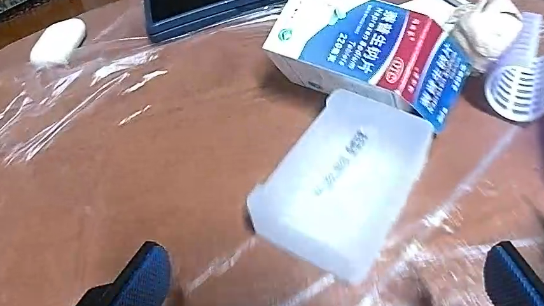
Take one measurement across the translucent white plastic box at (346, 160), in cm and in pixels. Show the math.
True size ≈ 8.1 cm
Opposite edges: (297, 257), (377, 102)
Apparent size = sqrt((377 - 297)^2 + (257 - 102)^2) = 174 px
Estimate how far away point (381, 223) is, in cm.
15.6
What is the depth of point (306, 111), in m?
0.222
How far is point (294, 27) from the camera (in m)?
0.196
